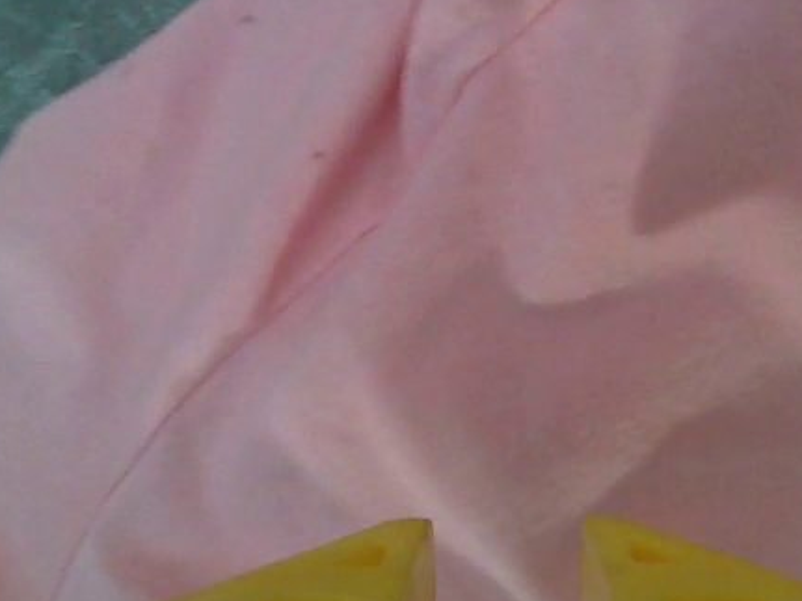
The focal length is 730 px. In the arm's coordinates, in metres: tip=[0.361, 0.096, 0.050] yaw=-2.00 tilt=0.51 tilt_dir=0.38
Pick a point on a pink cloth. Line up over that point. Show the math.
Pink cloth: pixel (574, 185)
Spot straight below the gripper: (572, 472)
Offset right in the picture ≈ 0.001 m
Offset up in the picture ≈ 0.047 m
Picture right, in the arm's axes = (cos(yaw), sin(yaw)) = (cos(-2.00), sin(-2.00)) = (-0.416, -0.909)
Picture up, in the arm's axes = (-sin(yaw), cos(yaw)) = (0.909, -0.416)
Move = offset right · picture right + offset up · picture up = 0.001 · (-0.416, -0.909) + 0.047 · (0.909, -0.416) = (0.042, -0.020) m
Target = tip + move = (0.361, 0.096) + (0.042, -0.020) = (0.403, 0.076) m
Distance to move = √(0.042² + (-0.020)²) = 0.047 m
Lined up to begin with (within 0.02 m)? 0.047 ≥ 0.02, so no
